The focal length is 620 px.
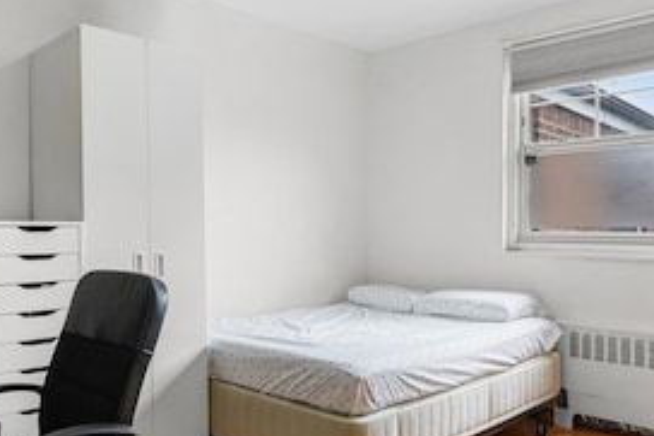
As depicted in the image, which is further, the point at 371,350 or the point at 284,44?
the point at 284,44

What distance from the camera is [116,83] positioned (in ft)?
8.60

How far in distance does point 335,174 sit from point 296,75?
0.77 m

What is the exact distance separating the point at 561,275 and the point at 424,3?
1832mm

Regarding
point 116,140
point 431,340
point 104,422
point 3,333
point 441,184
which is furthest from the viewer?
point 441,184

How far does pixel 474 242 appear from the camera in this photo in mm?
4311

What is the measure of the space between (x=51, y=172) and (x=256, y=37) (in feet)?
5.96

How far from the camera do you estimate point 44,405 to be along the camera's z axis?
72.7 inches

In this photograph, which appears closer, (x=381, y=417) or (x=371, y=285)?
(x=381, y=417)

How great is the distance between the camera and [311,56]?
14.5 ft

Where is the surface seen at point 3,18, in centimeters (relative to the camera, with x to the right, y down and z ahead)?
(-149, -92, 268)

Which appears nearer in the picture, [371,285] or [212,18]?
[212,18]

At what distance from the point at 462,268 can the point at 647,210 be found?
1102mm

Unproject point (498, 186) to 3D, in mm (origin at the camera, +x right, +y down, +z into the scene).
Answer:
(1054, -192, 4204)

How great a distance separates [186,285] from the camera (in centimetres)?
287

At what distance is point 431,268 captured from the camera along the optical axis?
4520mm

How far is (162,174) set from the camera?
9.17ft

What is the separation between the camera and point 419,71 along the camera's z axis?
461cm

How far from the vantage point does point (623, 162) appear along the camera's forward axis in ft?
13.0

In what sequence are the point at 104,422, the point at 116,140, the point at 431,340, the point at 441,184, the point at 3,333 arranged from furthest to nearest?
the point at 441,184 > the point at 431,340 > the point at 116,140 > the point at 3,333 > the point at 104,422

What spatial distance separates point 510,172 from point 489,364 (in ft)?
4.95

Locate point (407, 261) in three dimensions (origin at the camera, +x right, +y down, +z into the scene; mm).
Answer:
(542, 322, 4652)

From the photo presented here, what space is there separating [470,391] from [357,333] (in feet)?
2.12
